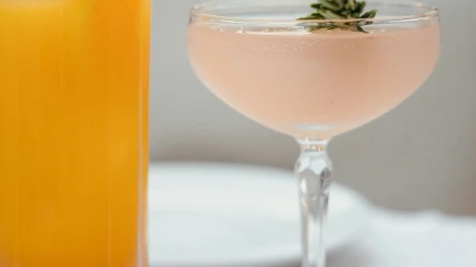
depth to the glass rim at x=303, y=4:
62.5 cm
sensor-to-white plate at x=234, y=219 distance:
73.9 cm
